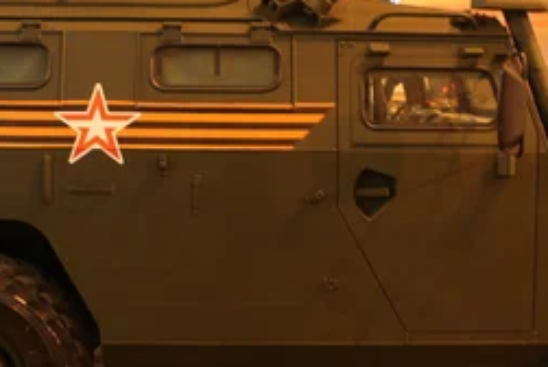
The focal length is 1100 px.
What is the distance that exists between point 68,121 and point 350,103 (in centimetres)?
128

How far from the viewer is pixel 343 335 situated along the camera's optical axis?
16.6 feet

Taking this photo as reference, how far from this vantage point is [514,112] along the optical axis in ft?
15.8

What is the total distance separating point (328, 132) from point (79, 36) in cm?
122

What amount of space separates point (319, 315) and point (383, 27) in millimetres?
1355

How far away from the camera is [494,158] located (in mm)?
5045

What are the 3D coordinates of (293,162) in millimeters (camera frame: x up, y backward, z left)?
(94, -4971, -87)

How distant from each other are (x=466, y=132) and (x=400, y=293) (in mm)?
792

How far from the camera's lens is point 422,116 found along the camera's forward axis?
16.7 feet

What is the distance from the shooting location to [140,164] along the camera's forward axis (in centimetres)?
493

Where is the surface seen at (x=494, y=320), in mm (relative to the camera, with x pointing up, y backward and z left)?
(-614, -5106, -996)

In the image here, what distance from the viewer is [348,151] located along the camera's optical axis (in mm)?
5002

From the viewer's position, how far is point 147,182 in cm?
493

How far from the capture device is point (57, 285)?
5.16m

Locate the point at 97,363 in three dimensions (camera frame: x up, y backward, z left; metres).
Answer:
(-0.84, -5.22, 0.83)

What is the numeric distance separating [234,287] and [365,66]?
1168 mm

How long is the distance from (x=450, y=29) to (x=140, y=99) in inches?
58.6

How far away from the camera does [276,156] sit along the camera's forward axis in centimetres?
496
